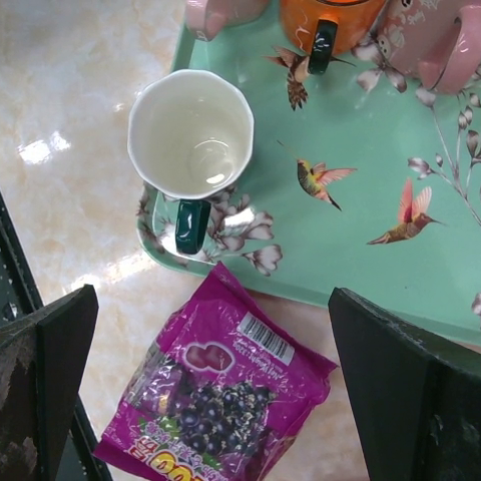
Question: Suppose the picture is shown in a mirror. Does the tray at (465, 280) then appear on the right?
Answer: no

Question: Would a robot be mistaken if it reported that the floral mug at (436, 40) appears left of the purple packet at (224, 390) in the camera image?
Answer: yes

Question: Suppose a fan blew on the floral mug at (436, 40) from the side that faces the centre of the picture. Which way would it get pushed, left or right?
Answer: right

Question: Which way should the tray at (465, 280) be pushed to move it toward the middle of the photo, right or left?
Answer: left

